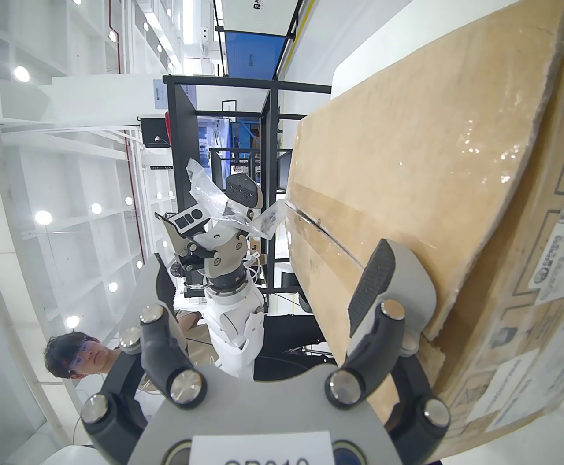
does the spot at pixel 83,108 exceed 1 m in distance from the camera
yep
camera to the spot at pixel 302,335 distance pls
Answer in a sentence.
Measured from the camera, the spot at pixel 302,335 is 0.87 m away.
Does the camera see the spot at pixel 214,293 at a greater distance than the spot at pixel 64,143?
nope
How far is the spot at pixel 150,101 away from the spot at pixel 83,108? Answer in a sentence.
The estimated distance from the spot at pixel 83,108 to the spot at pixel 150,101 is 1.03 m.
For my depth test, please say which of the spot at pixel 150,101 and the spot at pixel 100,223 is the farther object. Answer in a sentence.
Of the spot at pixel 150,101 and the spot at pixel 100,223, the one farther from the camera is the spot at pixel 100,223.
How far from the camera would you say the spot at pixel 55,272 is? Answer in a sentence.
From the look of it, the spot at pixel 55,272 is 3.23 m from the camera.
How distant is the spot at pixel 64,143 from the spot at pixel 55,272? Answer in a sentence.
The spot at pixel 55,272 and the spot at pixel 64,143 are 2.16 m apart.
